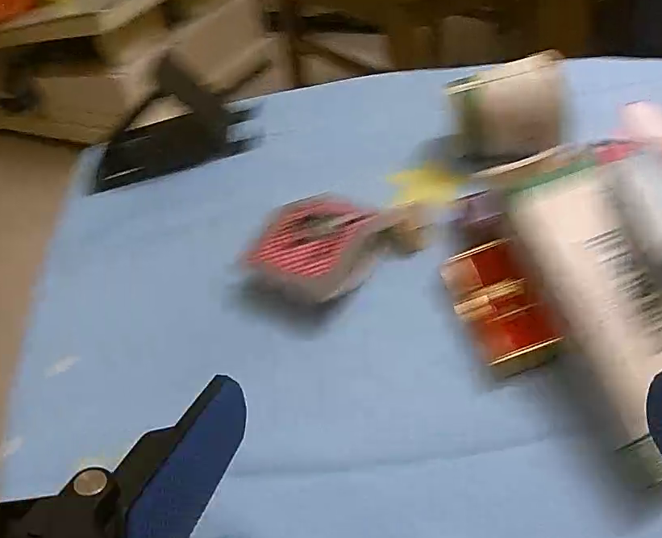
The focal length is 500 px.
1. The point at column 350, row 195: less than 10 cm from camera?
No.
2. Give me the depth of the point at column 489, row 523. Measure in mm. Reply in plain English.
The distance between the lens and the point at column 489, row 523 is 168 mm.
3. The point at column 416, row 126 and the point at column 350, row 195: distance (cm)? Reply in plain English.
The distance of the point at column 416, row 126 from the point at column 350, row 195 is about 8.9 cm.
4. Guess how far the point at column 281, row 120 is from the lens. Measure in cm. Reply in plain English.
The z-distance from the camera to the point at column 281, row 120 is 39.2 cm.
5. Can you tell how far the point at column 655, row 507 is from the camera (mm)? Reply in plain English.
The point at column 655, row 507 has a depth from the camera of 151 mm.
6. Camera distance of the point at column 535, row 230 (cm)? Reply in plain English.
Relative to the camera, the point at column 535, row 230 sits at a depth of 20.5 cm.
